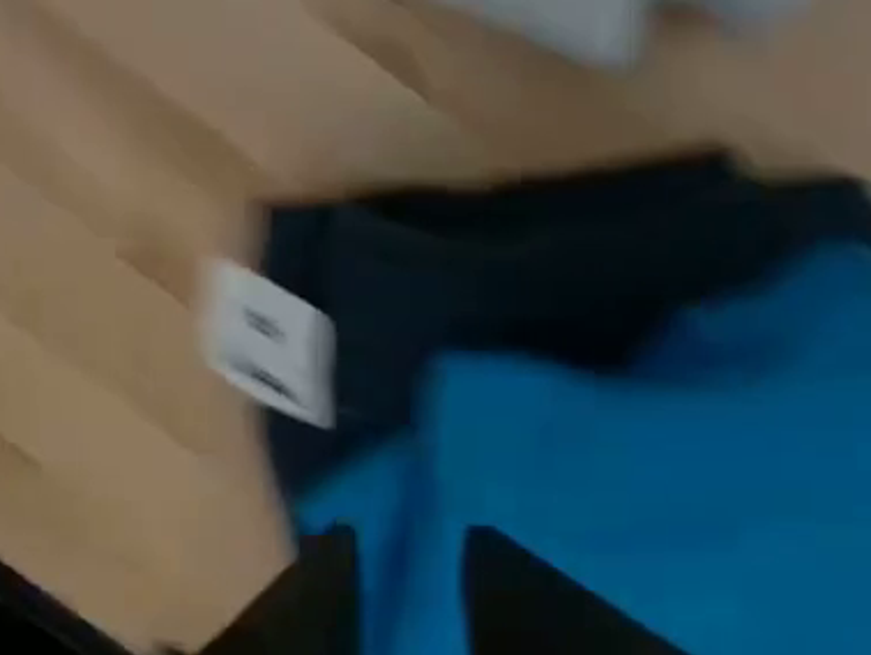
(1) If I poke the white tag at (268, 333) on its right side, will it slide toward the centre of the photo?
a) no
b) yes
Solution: a
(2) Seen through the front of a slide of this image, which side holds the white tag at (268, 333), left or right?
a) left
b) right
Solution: a
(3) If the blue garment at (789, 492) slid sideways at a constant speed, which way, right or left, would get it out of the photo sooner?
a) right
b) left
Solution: a
